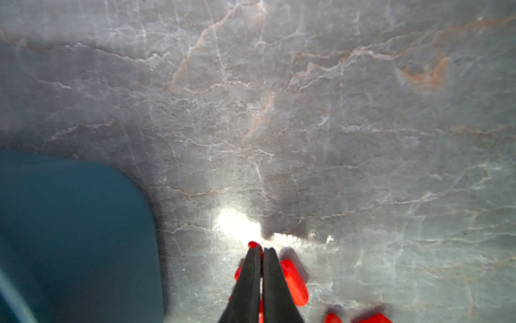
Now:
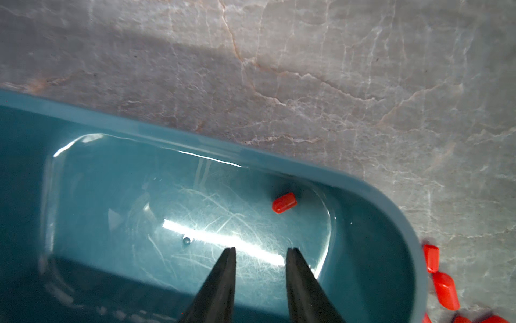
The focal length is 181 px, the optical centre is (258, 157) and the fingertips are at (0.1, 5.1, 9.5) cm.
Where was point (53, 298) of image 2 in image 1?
out of view
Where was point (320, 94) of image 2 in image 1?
[98, 65]
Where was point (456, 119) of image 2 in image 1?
[267, 57]
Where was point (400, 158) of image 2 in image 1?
[209, 127]
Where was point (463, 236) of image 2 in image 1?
[315, 216]
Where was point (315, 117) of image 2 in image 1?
[102, 94]
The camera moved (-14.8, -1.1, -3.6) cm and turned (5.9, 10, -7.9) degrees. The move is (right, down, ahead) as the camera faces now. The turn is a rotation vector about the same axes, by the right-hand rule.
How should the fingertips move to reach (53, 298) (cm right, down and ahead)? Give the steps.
Same point in image 1: out of view, so can't triangulate
Estimated depth ≈ 13.8 cm
Right of the camera ≈ -15.6 cm
Down from the camera ≈ 10.0 cm
Offset = (right, down, depth) − fingertips = (-15.6, 10.0, 13.8) − (0.1, 5.1, 9.5) = (-15.7, 4.9, 4.3) cm
Between the fingers? no
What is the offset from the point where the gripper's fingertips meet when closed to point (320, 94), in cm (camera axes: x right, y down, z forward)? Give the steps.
Same point in image 1: (98, 65)
Lens distortion: small
Without the rotation = (98, 65) rotated by (-5.9, -10, 7.9) degrees = (59, 47)
Disparity in x = 59 − 320 = -261 px
Pixels from centre = 59 − 258 = -199 px
Depth = (focal length × move right − pixels from centre × move ahead) ÷ disparity = (181 × (-14.8) − (-199) × (-3.6)) ÷ (-261) = (-2678.8 − 716.4) ÷ (-261) = -3395.2 ÷ (-261) = 13.0 cm
Right of the camera ≈ 4.4 cm
Down from the camera ≈ -4.2 cm
Offset = (right, down, depth) − fingertips = (4.4, -4.2, 13.0) − (0.1, 5.1, 9.5) = (4.3, -9.3, 3.5) cm
Between the fingers? no
